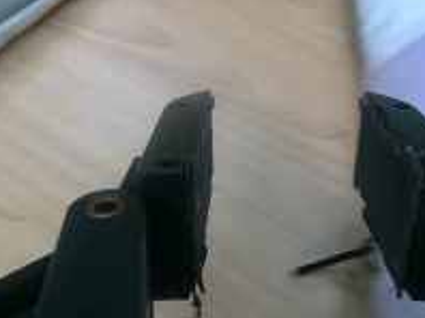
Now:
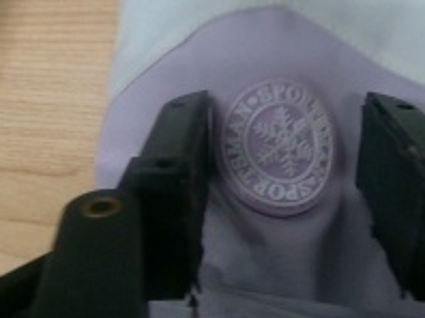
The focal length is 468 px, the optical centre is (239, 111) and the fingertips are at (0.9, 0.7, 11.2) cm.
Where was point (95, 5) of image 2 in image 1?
[107, 84]
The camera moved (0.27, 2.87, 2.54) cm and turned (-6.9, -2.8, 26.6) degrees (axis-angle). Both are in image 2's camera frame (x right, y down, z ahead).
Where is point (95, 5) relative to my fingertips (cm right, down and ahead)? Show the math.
Match in image 1: (107, 84)
Lens distortion: small
Without the rotation = (107, 84) rotated by (6.9, 2.8, -26.6) degrees = (119, 86)
Shift in y = 86 − 5 = 81 px
Pixels from centre = 86 − 111 = -25 px
Depth = (focal length × move down − pixels from centre × move ahead) ÷ shift = (468 × 2.87 − (-25) × 2.54) ÷ 81 = (1343.16 − (-63.5)) ÷ 81 = 1406.66 ÷ 81 = 17.4 cm
Right of the camera = (x − centre x) × depth ÷ focal length = (95 − 239) × 17.4 ÷ 468 = -5.4 cm
Down from the camera = (y − centre y) × depth ÷ focal length = (5 − 111) × 17.4 ÷ 468 = -3.9 cm
From the fingertips = (right, down, depth) − fingertips = (-5.4, -3.9, 17.4) − (0.9, 0.7, 11.2) = (-6.3, -4.6, 6.2) cm
Between the fingers? no
